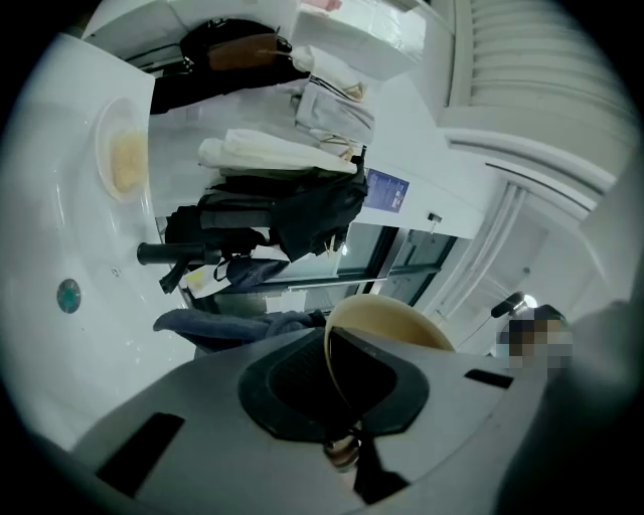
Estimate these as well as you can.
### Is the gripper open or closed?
Closed on an object

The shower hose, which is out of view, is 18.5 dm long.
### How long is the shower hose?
The shower hose is 18.5 dm long.

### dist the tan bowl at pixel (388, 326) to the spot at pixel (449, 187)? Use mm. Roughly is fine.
About 2052 mm.

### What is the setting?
It is a white indoor room with a glossy white basin.

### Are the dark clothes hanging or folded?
The dark clothes are hanging.

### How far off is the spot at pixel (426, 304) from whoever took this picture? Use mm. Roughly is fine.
About 3330 mm.

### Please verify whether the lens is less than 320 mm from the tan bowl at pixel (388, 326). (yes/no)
Yes.

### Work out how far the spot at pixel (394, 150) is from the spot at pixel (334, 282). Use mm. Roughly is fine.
About 1605 mm.

